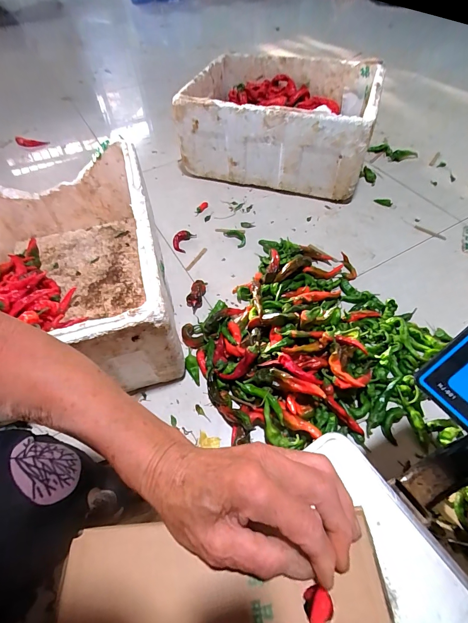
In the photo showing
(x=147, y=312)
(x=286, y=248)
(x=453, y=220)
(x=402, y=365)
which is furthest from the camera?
(x=453, y=220)

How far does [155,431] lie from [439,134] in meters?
1.62

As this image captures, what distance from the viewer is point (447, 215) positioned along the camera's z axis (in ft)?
3.40

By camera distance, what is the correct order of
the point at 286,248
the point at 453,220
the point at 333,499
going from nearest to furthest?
the point at 333,499 < the point at 286,248 < the point at 453,220

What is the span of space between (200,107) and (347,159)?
493 millimetres

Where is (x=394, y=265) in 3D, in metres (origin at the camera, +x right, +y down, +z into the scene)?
(0.461, -0.133, 0.914)

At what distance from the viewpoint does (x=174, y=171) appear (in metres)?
1.20

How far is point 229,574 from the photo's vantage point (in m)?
0.21

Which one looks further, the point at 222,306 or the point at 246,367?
the point at 222,306

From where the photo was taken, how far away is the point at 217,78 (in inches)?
53.53

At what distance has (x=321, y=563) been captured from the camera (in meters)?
0.20

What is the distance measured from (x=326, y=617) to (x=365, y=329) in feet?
2.10

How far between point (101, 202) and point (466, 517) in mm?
1098

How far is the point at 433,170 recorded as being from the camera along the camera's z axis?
121.7 cm

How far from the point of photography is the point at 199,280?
831 millimetres

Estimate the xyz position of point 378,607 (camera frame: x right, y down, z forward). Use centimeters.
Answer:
(9.3, 19.1, 20.4)

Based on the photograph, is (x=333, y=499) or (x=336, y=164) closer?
(x=333, y=499)

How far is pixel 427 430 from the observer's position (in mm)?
625

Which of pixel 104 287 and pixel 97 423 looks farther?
pixel 104 287

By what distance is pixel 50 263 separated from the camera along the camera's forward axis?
2.936 feet

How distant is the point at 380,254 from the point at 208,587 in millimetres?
932

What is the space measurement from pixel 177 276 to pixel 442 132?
1276mm

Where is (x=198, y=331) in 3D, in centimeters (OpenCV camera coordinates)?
(-8.5, 4.9, 76.0)
